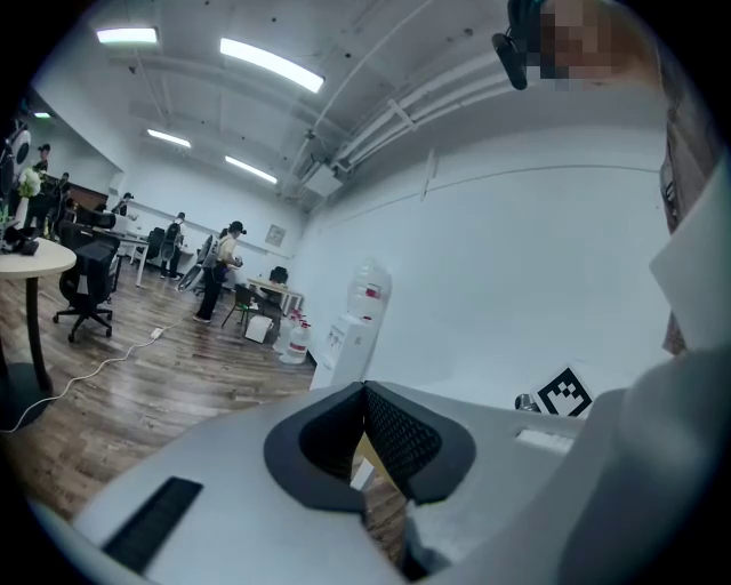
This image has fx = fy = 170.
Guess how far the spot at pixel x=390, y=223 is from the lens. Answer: 5.7 feet.
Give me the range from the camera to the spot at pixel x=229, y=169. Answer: 11.0 feet.
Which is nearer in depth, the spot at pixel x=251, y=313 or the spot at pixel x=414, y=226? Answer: The spot at pixel x=414, y=226.
